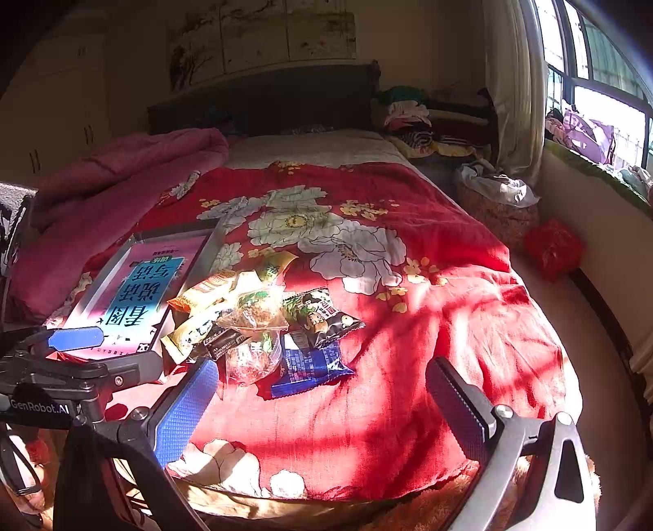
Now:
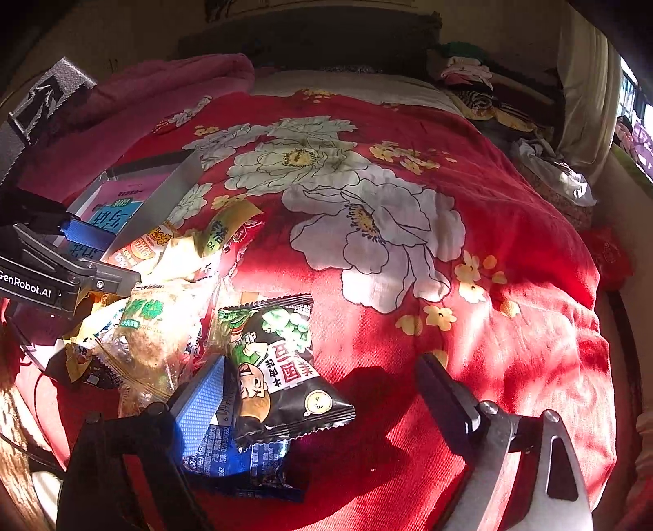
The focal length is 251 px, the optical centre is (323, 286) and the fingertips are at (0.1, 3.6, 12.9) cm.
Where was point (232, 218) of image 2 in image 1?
[279, 257]
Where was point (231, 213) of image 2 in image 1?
[277, 255]
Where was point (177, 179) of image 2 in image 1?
[214, 241]
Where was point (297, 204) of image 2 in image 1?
[308, 248]
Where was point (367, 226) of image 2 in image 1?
[350, 254]
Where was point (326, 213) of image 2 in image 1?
[326, 251]
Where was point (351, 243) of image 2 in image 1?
[343, 264]
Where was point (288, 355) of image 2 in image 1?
[327, 304]
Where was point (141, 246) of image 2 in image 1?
[216, 279]
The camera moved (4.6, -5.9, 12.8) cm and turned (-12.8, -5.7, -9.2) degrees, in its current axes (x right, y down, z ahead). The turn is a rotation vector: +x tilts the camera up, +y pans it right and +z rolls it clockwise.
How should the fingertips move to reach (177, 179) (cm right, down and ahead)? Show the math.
Same point in image 1: (214, 241)
Lens distortion: too large to triangulate
Depth by eye: about 22.7 cm
Right of the camera: about -16.3 cm
Down from the camera: about -11.8 cm
From the fingertips = (right, down, depth) - fingertips = (-16.3, -11.8, 22.7) - (0.1, 3.6, 12.9) = (-16.4, -15.4, 9.8) cm
Is that point where the fingertips would close? no
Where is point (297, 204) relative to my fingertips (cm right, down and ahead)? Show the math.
Same point in image 1: (308, 248)
Lens distortion: small
Corrected for the turn = (308, 248) rotated by (12.8, 5.7, 9.2) degrees = (344, 188)
Shift in x = 344 - 297 = 47 px
Pixels from centre = 344 - 323 = 21 px
Depth = (focal length * move right - pixels from centre * move ahead) / shift = (251 * 4.6 - 21 * 12.8) / 47 = (1154.6 - 268.8) / 47 = 885.8 / 47 = 18.8 cm
Right of the camera: about -2.0 cm
Down from the camera: about -6.4 cm
From the fingertips = (right, down, depth) - fingertips = (-2.0, -6.4, 18.8) - (0.1, 3.6, 12.9) = (-2.1, -10.0, 5.9) cm
Is that point where the fingertips would close? no
